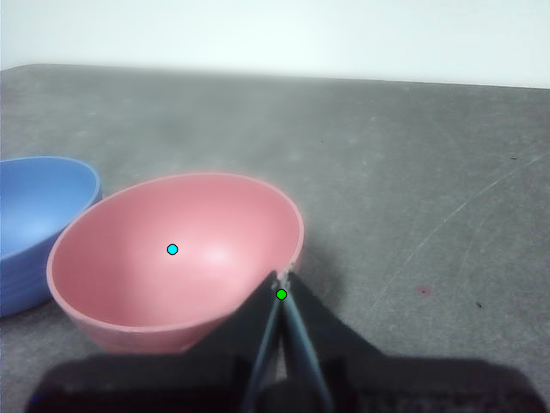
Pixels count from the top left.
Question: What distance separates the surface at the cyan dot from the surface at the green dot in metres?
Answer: 0.201 m

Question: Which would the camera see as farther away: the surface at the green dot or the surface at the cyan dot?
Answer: Farther: the surface at the cyan dot

